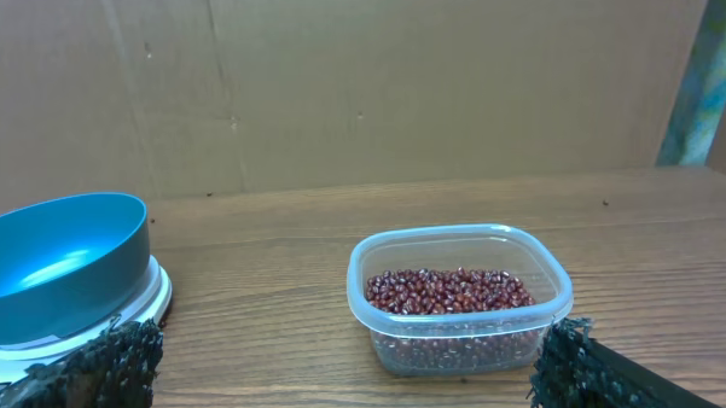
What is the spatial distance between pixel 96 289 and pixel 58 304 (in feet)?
0.080

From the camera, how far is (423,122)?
0.591 metres

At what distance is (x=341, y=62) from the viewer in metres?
0.548

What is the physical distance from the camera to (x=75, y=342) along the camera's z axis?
30.3 cm

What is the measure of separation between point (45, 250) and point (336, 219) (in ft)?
1.053

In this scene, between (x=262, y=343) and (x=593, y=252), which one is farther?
(x=593, y=252)

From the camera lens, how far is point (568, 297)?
26.5 cm

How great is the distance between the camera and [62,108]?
566 mm

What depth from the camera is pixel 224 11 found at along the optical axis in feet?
1.684

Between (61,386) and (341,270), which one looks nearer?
(61,386)

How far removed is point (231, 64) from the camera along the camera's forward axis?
21.45 inches

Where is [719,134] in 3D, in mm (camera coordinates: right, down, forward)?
(538, -105, 601)

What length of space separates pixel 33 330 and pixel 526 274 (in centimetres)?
37.9

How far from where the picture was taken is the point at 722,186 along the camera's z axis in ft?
1.815

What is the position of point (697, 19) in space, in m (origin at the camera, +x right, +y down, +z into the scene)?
(0.452, -0.249, 0.535)

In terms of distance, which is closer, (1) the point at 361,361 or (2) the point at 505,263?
(1) the point at 361,361

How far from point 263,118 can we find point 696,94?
63.9 centimetres

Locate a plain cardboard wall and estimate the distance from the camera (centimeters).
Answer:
(331, 82), 56.0 centimeters
